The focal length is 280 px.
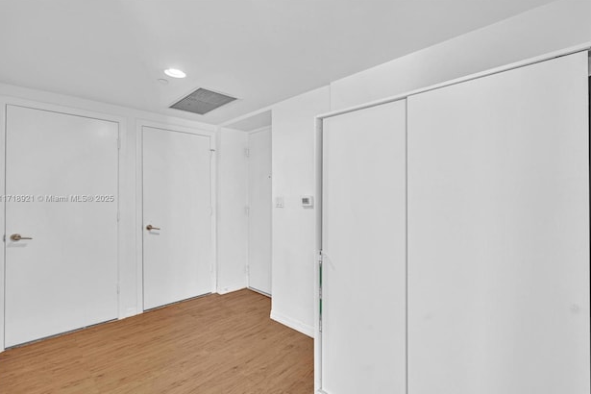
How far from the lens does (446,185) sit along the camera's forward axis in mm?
1317

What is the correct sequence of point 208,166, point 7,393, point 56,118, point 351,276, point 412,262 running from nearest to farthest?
1. point 412,262
2. point 351,276
3. point 7,393
4. point 56,118
5. point 208,166

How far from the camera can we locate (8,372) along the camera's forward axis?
88.1 inches

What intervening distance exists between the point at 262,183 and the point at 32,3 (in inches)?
112

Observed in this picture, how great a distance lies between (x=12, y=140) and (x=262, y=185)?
8.61 ft

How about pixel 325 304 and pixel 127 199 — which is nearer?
pixel 325 304

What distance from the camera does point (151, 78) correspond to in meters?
2.44

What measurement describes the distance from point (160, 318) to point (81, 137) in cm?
219

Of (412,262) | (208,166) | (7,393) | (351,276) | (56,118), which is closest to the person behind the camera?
(412,262)

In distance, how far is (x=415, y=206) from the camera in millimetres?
1414

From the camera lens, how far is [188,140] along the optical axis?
12.5ft

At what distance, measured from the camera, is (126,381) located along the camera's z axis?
2.13 m

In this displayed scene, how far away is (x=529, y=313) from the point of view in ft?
3.57

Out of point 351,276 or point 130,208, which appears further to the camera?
point 130,208

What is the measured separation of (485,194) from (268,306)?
120 inches

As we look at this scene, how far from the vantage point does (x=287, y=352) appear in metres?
2.54

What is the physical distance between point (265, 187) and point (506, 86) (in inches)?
124

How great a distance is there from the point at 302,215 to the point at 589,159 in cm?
220

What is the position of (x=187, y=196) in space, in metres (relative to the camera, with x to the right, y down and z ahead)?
(-1.47, 0.00, 3.80)

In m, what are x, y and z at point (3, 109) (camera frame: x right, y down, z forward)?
(-2.68, -0.81, 2.58)

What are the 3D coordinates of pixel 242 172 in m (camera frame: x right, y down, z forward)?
(-0.82, -0.38, 4.29)

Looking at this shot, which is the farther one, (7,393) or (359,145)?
(7,393)

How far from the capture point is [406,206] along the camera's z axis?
1.46m
